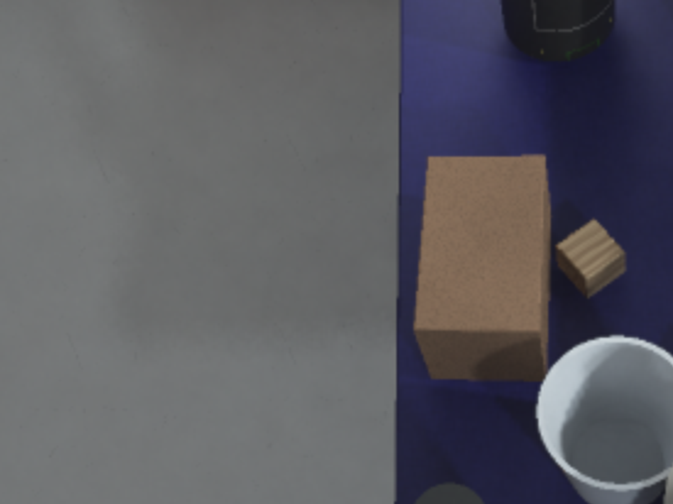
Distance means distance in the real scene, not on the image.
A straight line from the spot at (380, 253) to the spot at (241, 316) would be 0.2 meters long.
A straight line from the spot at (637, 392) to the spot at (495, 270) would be 0.1 meters long.
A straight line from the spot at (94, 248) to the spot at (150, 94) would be 0.3 meters long.
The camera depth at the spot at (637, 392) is 0.7 meters.
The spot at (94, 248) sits 1.9 meters from the camera.
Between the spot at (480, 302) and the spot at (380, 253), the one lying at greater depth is the spot at (380, 253).
